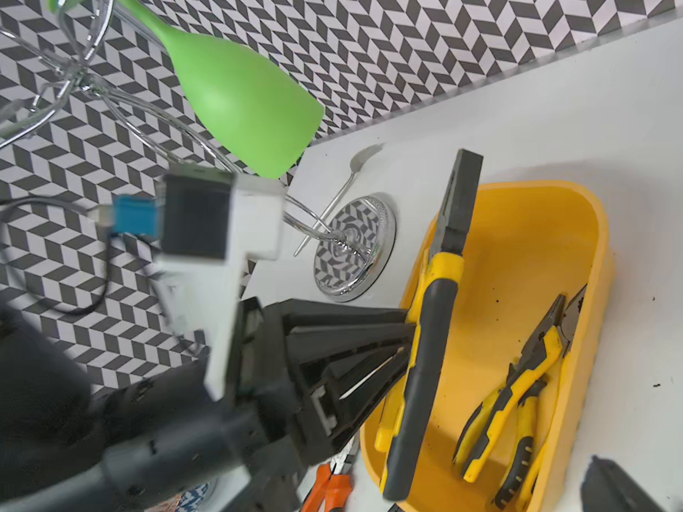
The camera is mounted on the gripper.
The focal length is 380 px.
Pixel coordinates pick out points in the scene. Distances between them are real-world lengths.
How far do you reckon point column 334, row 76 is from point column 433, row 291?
54.5 cm
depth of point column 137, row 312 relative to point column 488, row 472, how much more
43.8 cm
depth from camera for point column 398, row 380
20.2 cm
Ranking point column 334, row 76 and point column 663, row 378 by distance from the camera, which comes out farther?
Point column 334, row 76
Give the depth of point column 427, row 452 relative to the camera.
31.7 cm
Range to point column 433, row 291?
16.0 cm
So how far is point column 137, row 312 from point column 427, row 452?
58.1 cm
